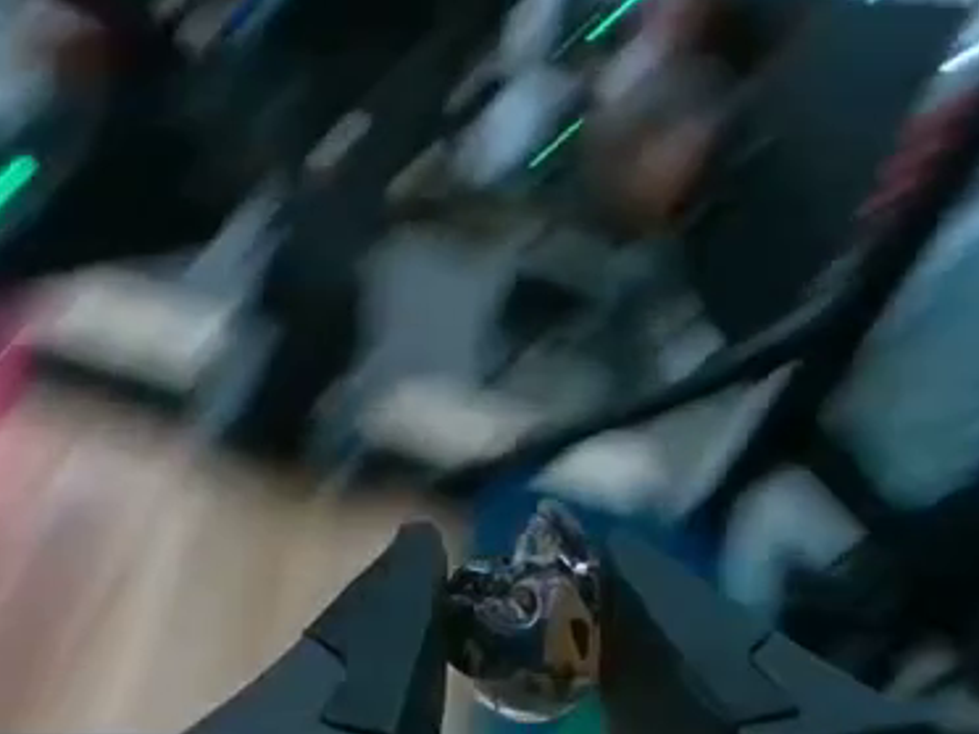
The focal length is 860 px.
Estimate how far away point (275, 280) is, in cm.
57.4
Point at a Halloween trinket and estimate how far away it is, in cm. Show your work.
Position in the image: (522, 635)
Endpoints: (488, 558), (589, 693)
Size in pixels = √((589 − 488)² + (693 − 558)²) = 169 px
Real size ≈ 1.9 cm
Depth = focal length × real size ÷ size in pixels = 860 × 1.9 ÷ 169 = 9.7 cm
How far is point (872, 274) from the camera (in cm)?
58.5
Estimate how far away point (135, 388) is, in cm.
62.5
